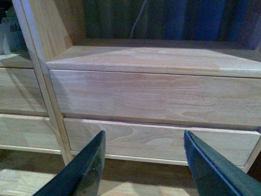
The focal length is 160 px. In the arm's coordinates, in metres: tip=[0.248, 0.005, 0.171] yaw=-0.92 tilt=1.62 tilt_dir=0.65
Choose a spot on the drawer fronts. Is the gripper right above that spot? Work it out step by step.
Drawer fronts: at (155, 96)
Going straight down, the gripper lands at: (142, 194)
Offset right in the image ~ 0.045 m
Offset up in the image ~ 0.276 m
Image right, in the arm's axes = (cos(yaw), sin(yaw)) = (cos(-0.92), sin(-0.92)) = (0.606, -0.796)
Image up, in the arm's axes = (-sin(yaw), cos(yaw)) = (0.796, 0.606)
Move = offset right * image right + offset up * image up = 0.045 * (0.606, -0.796) + 0.276 * (0.796, 0.606) = (0.247, 0.131) m
Target = tip + move = (0.248, 0.005) + (0.247, 0.131) = (0.495, 0.136) m
Distance to move = sqrt(0.247**2 + 0.131**2) = 0.280 m
Lined up (within 0.02 m)? 0.280 >= 0.02, so no
